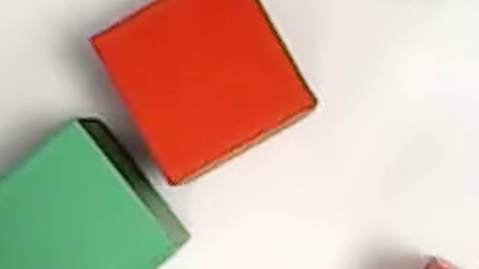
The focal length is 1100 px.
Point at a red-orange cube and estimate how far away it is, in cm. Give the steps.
Location: (200, 68)
Edge pixels: (131, 114), (275, 31)
Span in pixels = sqrt((275 - 131)^2 + (114 - 31)^2) = 166 px
Real span: about 2.2 cm
Distance = focal length * real span / span in pixels = 1100 * 2.2 / 166 = 14.6 cm
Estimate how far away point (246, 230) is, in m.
0.16
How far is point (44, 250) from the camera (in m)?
0.14
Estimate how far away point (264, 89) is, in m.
0.14
